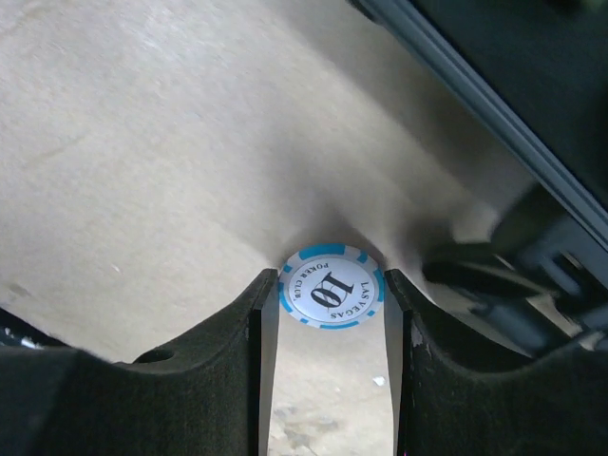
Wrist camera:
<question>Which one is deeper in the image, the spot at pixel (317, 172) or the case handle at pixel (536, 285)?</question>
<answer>The spot at pixel (317, 172).</answer>
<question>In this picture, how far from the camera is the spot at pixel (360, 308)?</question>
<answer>6 inches.</answer>
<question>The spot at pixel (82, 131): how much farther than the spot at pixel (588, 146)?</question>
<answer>3 inches.</answer>
